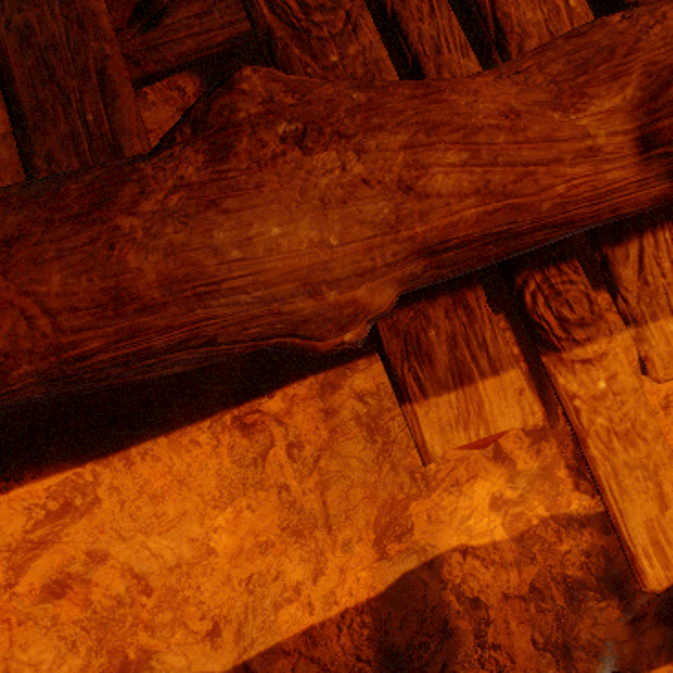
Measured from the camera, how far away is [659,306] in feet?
3.77

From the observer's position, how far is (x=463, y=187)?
0.97m

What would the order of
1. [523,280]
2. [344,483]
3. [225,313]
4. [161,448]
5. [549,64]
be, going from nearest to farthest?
1. [225,313]
2. [549,64]
3. [523,280]
4. [161,448]
5. [344,483]

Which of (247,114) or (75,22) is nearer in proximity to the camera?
(247,114)

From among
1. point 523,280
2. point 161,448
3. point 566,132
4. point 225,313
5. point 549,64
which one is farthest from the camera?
point 161,448

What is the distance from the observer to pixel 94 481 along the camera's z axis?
51.0 inches

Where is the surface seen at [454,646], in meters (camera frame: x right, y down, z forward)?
(0.31, 0.82, 1.41)

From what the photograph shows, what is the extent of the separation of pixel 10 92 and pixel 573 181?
1.12m

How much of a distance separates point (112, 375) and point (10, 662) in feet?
2.62

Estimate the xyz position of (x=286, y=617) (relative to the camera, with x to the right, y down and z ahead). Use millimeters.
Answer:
(-125, 705, 1387)

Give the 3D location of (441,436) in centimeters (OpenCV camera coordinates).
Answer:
(20, 19, 106)

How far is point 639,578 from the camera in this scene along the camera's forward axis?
973 millimetres

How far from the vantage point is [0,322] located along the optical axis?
83cm

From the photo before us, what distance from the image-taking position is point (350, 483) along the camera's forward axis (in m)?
1.45

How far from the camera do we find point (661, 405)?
1.50 metres

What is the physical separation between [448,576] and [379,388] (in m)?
0.54

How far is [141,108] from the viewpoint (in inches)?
58.4

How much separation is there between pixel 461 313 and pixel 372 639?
0.88 meters

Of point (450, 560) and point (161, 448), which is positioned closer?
point (161, 448)

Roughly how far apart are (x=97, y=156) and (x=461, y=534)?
119 cm

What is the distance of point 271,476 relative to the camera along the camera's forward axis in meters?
1.41

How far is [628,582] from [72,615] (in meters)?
1.38
